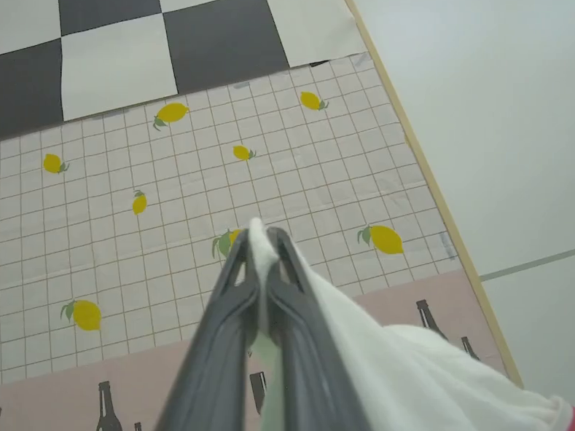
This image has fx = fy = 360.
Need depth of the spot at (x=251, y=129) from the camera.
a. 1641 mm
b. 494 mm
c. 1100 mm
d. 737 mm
d.
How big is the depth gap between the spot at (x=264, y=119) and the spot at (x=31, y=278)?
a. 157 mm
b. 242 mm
a.
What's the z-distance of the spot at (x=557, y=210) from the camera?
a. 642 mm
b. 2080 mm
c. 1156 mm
a.
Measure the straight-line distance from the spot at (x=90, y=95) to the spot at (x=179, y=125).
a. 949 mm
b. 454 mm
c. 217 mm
c.
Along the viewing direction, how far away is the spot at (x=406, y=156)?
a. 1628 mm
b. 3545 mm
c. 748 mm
c.
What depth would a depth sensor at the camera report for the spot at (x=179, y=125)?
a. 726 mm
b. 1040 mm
a.
